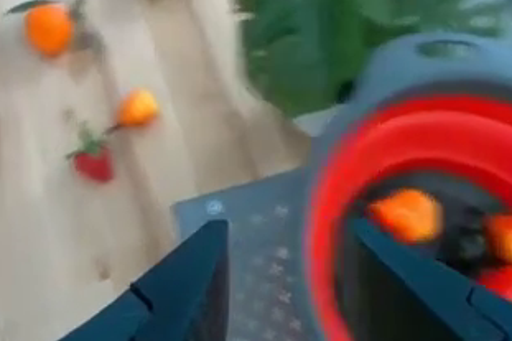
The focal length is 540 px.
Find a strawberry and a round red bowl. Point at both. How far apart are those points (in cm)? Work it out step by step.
Strawberry: pixel (93, 162), depth ~ 44.6 cm
Round red bowl: pixel (473, 135), depth ~ 30.5 cm
Gap in the image plane ~ 25.7 cm
Depth gap = 44.6 - 30.5 = 14.1 cm
Distance = sqrt(gap in the image plane**2 + depth gap**2) = sqrt(25.7**2 + 14.1**2) = 29.3 cm
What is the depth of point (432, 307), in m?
0.068
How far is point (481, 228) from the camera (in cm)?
31.3
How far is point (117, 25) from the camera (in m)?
0.531
